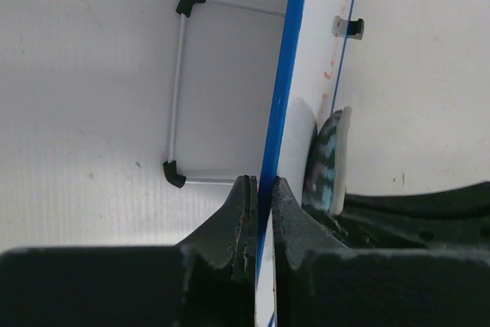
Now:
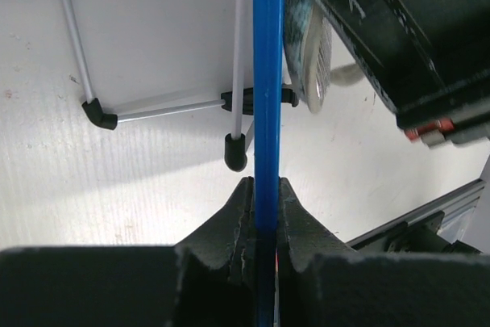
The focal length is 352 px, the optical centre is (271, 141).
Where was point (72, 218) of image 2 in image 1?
hidden
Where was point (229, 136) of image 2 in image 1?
hidden
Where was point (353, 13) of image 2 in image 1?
moved
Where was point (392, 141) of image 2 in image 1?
hidden
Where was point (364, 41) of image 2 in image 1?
moved
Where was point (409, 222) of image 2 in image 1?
hidden
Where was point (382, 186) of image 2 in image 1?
hidden
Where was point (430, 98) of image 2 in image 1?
moved
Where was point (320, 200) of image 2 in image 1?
hidden
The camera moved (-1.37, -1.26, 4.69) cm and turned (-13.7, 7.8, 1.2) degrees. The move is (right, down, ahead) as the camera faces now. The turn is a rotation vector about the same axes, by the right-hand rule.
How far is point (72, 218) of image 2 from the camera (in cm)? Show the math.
In image 1: hidden, so can't triangulate
Depth by eye ~ 24.8 cm
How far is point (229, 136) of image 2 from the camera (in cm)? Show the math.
In image 1: hidden, so can't triangulate
Depth by eye ~ 28.7 cm
